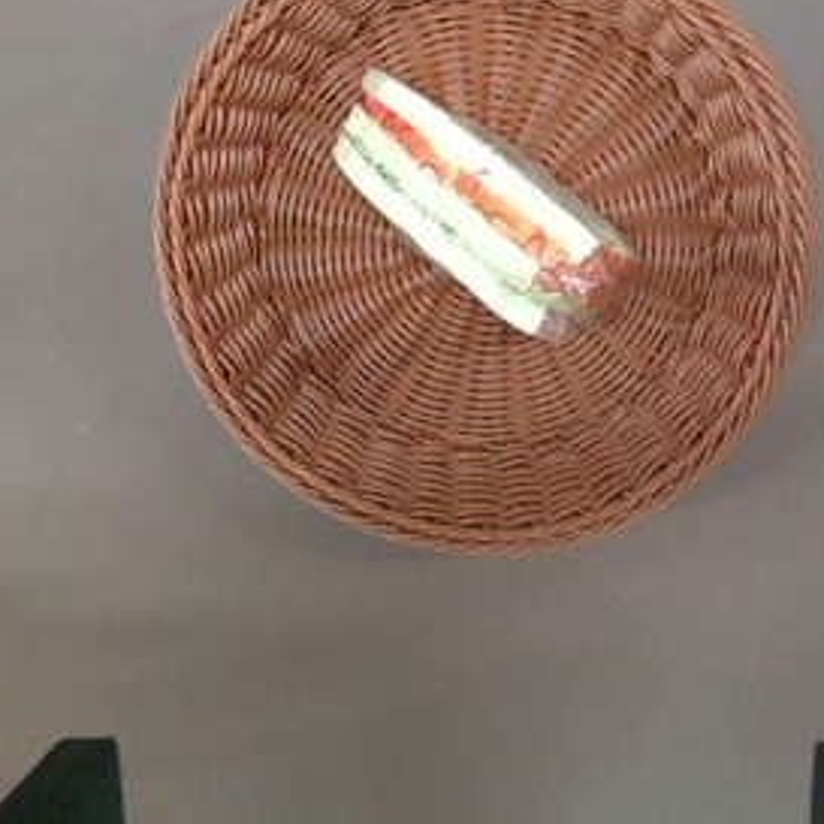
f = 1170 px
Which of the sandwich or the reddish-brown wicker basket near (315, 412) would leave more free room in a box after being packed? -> The sandwich
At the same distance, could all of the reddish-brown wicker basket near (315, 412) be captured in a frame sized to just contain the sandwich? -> No
